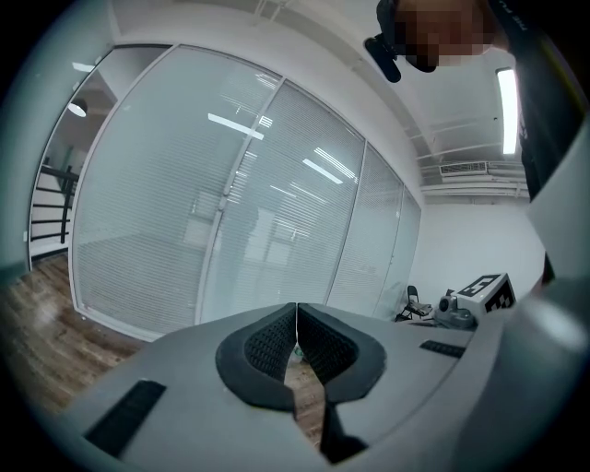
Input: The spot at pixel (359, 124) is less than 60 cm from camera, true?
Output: no
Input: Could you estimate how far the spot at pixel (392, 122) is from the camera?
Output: 175 cm
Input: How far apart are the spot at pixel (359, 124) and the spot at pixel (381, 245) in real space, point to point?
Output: 157 cm
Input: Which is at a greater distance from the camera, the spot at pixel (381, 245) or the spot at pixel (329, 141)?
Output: the spot at pixel (381, 245)
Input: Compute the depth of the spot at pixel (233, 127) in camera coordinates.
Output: 78 cm
